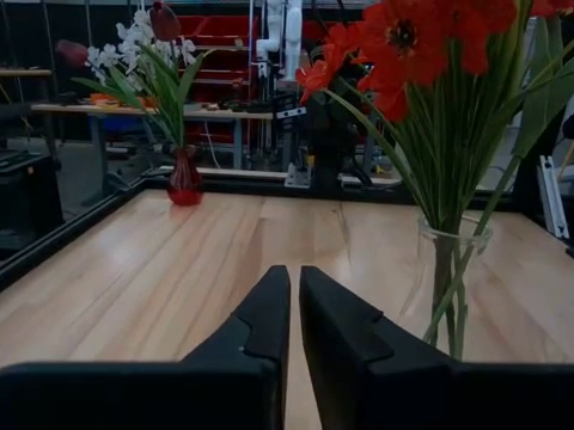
Q: How far away from the viewer does the spot at pixel (65, 179) sit? No need to be exact.
A: 367 cm
Q: How far from the camera would you say the spot at pixel (550, 207) is? No need to be exact.
A: 67 cm
Q: Which lies at the greater depth: the spot at pixel (7, 299) or the spot at pixel (554, 170)?
A: The spot at pixel (554, 170)
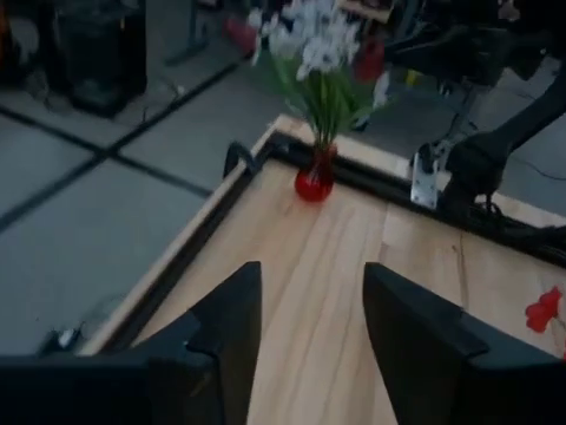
Q: How far away from the viewer does the spot at pixel (495, 261) sit? No need to be exact.
A: 67 cm
Q: How far from the camera would you say the spot at pixel (144, 93) is? No need to be exact.
A: 267 cm
Q: Which lies at the greater depth: the spot at pixel (21, 102) or the spot at pixel (32, 183)?
A: The spot at pixel (21, 102)
